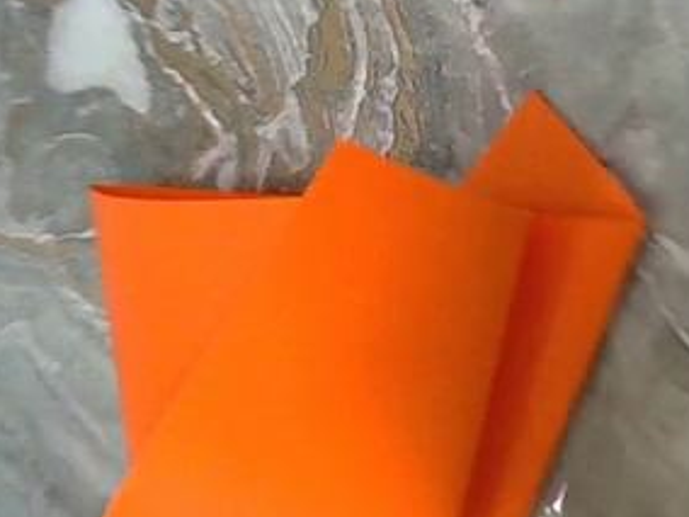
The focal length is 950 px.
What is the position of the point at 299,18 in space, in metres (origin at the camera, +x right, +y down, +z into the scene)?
(-0.005, -0.027, 0.109)

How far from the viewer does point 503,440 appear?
0.293ft

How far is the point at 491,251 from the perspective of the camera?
8.2 cm

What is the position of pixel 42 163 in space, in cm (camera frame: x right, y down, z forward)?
(-4.5, -1.4, 14.5)

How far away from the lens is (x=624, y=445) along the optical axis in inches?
3.67

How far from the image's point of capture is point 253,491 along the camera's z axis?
100 millimetres

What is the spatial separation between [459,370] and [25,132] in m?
0.089

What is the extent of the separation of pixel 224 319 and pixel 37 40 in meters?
0.065

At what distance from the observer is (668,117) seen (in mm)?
85

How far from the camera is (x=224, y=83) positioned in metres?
0.119

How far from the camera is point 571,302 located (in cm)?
8.6

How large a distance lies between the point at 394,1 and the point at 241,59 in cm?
2.4

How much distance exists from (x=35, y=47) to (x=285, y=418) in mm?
76

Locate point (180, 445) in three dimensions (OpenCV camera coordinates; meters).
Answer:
(-0.018, 0.020, 0.103)

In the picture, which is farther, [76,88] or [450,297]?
[76,88]

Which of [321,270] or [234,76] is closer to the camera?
[321,270]

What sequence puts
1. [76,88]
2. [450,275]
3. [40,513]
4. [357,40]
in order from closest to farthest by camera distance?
[450,275]
[357,40]
[76,88]
[40,513]

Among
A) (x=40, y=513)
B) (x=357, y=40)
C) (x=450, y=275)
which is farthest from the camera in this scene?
(x=40, y=513)

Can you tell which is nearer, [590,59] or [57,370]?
[590,59]

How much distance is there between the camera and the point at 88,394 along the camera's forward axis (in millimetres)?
149

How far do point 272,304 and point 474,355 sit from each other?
20 millimetres

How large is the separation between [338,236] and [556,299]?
21 millimetres

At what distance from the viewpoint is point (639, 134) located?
0.087 meters
